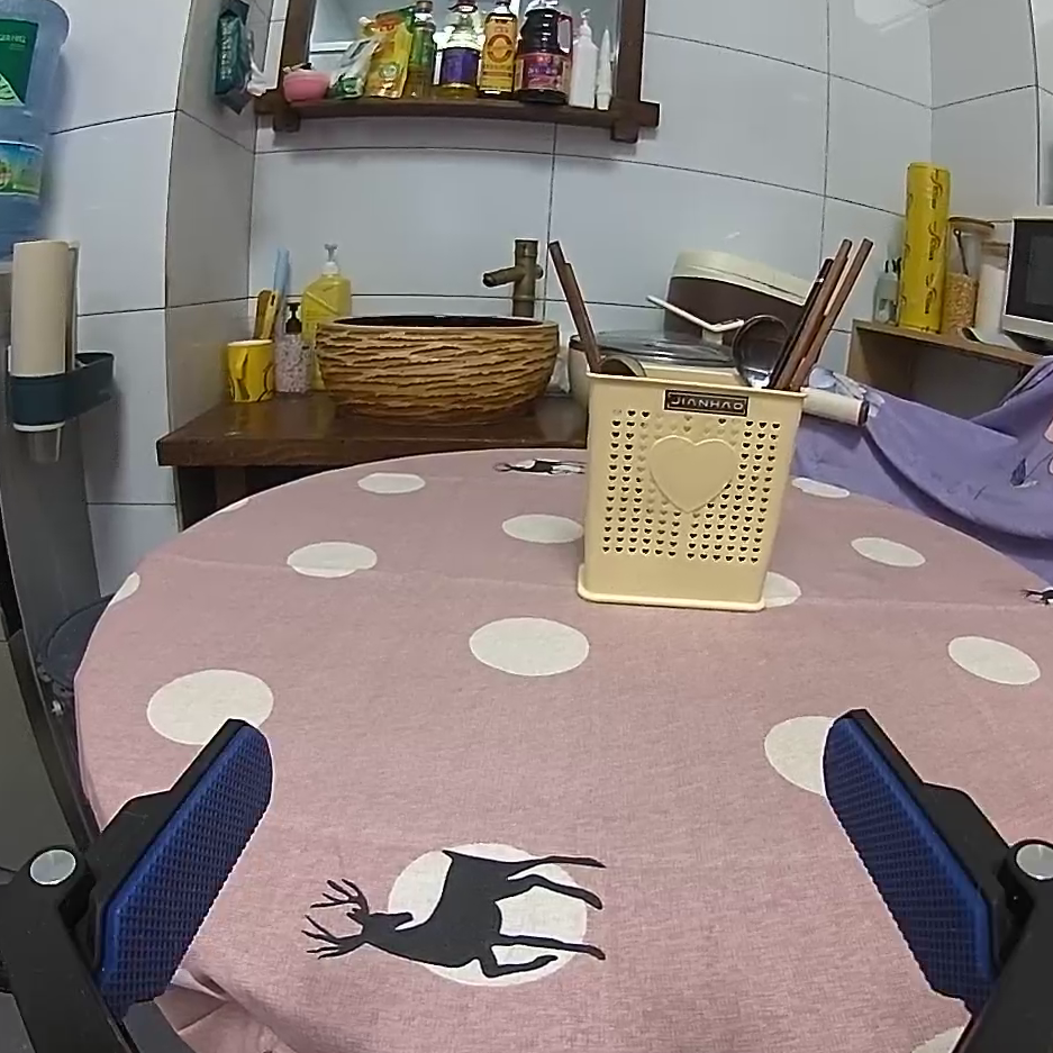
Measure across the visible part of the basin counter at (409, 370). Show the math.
Real size ~ 35.0 cm
Endpoints: (318, 370), (553, 370)
Size in pixels = 553 - 318 = 235 px
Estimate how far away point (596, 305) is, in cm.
132.8
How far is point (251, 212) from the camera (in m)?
1.171
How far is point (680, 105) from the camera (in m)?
1.204
